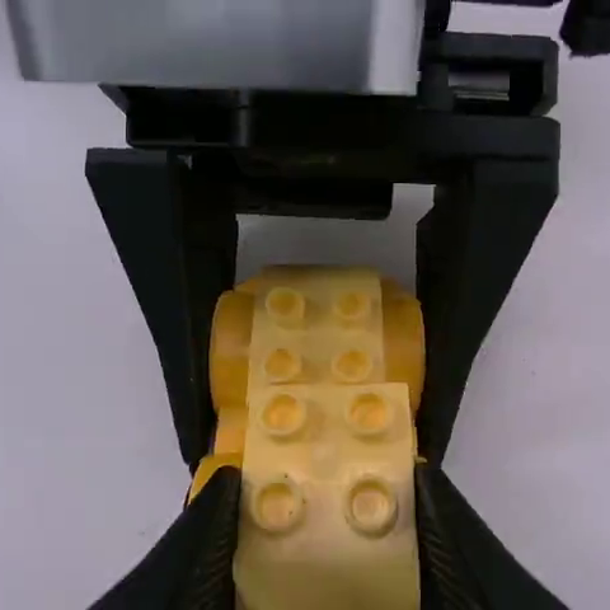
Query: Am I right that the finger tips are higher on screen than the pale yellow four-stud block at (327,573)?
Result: Yes.
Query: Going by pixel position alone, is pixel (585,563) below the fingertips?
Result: Yes.
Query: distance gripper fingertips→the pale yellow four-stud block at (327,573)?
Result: Something like 1.5 cm.
